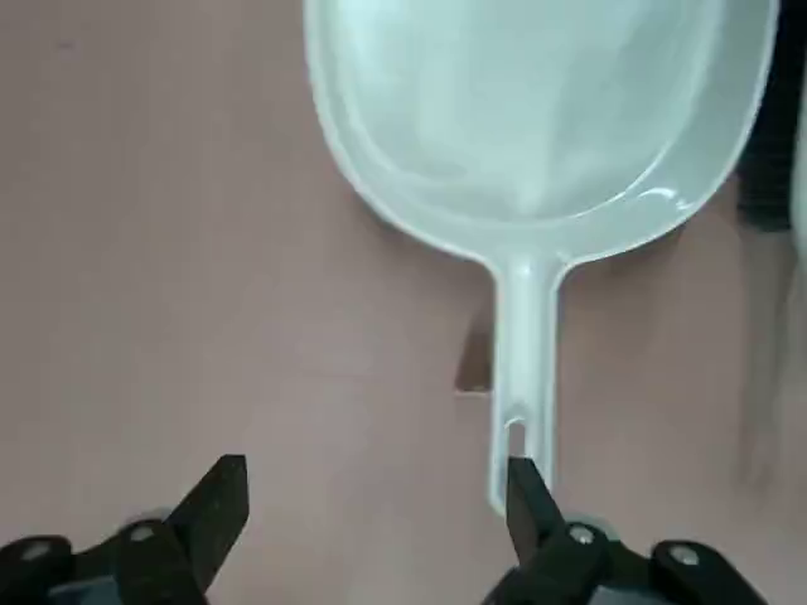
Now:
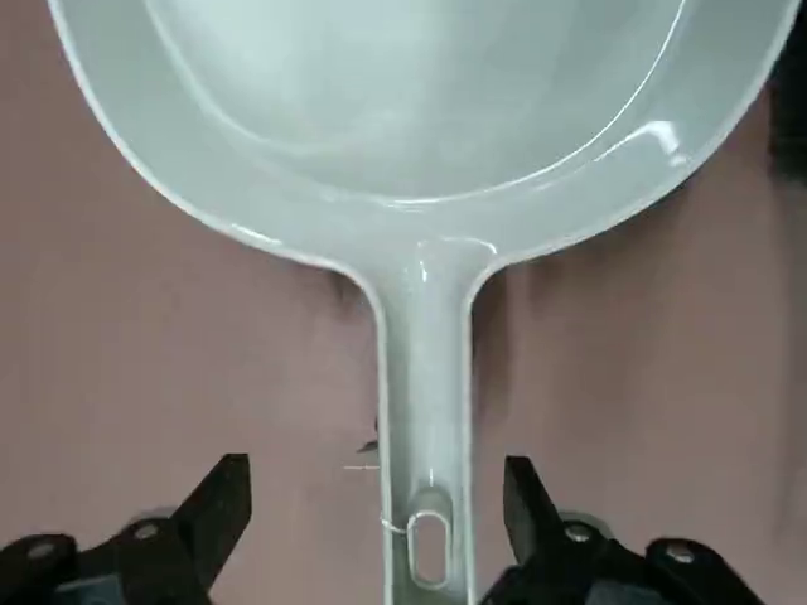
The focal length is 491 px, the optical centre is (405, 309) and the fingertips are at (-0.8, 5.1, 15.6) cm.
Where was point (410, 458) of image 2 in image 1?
[510, 384]
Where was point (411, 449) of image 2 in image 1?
[511, 378]
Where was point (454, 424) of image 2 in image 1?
[542, 364]
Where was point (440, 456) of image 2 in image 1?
[530, 385]
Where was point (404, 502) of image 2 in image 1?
[504, 411]
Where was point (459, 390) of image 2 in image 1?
[547, 341]
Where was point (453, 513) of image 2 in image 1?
[533, 422]
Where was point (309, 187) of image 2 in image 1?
[442, 211]
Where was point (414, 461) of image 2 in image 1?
[512, 386]
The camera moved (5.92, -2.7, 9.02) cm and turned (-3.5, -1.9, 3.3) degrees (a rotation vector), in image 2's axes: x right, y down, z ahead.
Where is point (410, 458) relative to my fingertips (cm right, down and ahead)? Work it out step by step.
In image 1: (510, 384)
Lens distortion: small
With the camera's turn undone = (510, 384) rotated by (3.5, 1.9, -3.3) degrees = (530, 347)
Disparity in x = 530 - 410 = 120 px
Pixels from centre = 530 - 405 = 125 px
Depth = (focal length * move right - pixels from centre * move ahead) / disparity = (491 * 5.92 - 125 * 9.02) / 120 = (2906.72 - 1127.5) / 120 = 1779.22 / 120 = 14.8 cm
Right of the camera = (x - centre x) * depth / focal length = (410 - 405) * 14.8 / 491 = 0.2 cm
Down from the camera = (y - centre y) * depth / focal length = (458 - 309) * 14.8 / 491 = 4.5 cm
From the fingertips = (right, down, depth) - fingertips = (0.2, 4.5, 14.8) - (-0.8, 5.1, 15.6) = (1.0, -0.6, -0.8) cm
Would closing now pinch that exact spot? yes
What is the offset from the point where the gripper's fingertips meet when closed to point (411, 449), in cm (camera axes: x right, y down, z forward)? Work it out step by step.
In image 1: (511, 378)
Lens distortion: small
With the camera's turn undone = (511, 378) rotated by (3.5, 1.9, -3.3) degrees = (530, 341)
Disparity in x = 530 - 411 = 119 px
Pixels from centre = 530 - 405 = 125 px
Depth = (focal length * move right - pixels from centre * move ahead) / disparity = (491 * 5.92 - 125 * 9.02) / 119 = (2906.72 - 1127.5) / 119 = 1779.22 / 119 = 15.0 cm
Right of the camera = (x - centre x) * depth / focal length = (411 - 405) * 15.0 / 491 = 0.2 cm
Down from the camera = (y - centre y) * depth / focal length = (449 - 309) * 15.0 / 491 = 4.3 cm
From the fingertips = (right, down, depth) - fingertips = (0.2, 4.3, 15.0) - (-0.8, 5.1, 15.6) = (1.0, -0.8, -0.6) cm
Would closing now pinch that exact spot? yes
